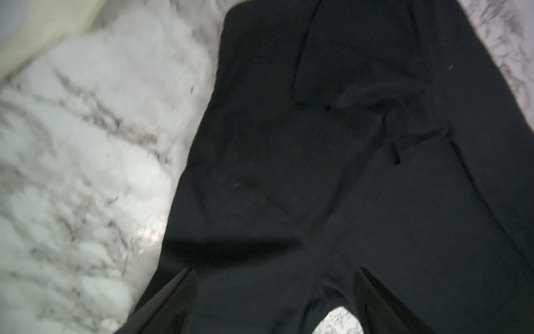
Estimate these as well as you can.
**Side offset from my fingertips to the black cloth @ (362, 152)?**
right by 10.3 centimeters

**Compute the distance along the gripper's forward axis from the finger tips to the black cloth @ (362, 152).**
around 13.8 centimeters

